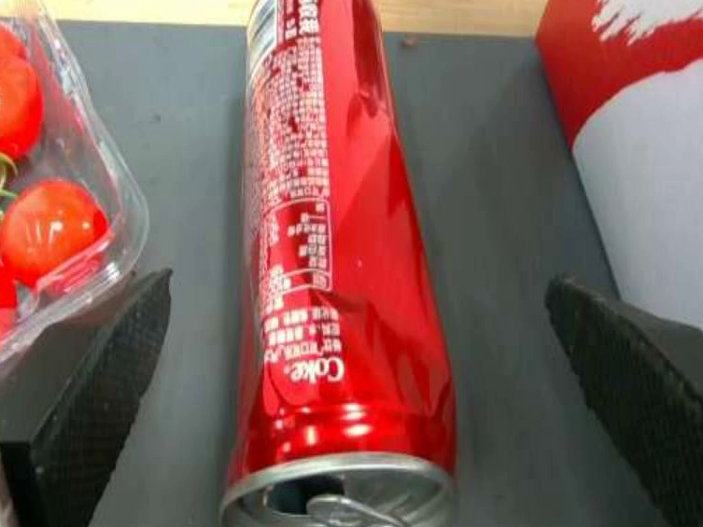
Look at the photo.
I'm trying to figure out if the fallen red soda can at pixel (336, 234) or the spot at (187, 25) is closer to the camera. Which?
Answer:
the fallen red soda can at pixel (336, 234)
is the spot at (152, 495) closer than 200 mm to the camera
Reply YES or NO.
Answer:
YES
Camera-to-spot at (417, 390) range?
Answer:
94 mm
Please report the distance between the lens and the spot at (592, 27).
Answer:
185 mm
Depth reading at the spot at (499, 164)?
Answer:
204 mm
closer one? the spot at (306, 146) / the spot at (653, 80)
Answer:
the spot at (306, 146)
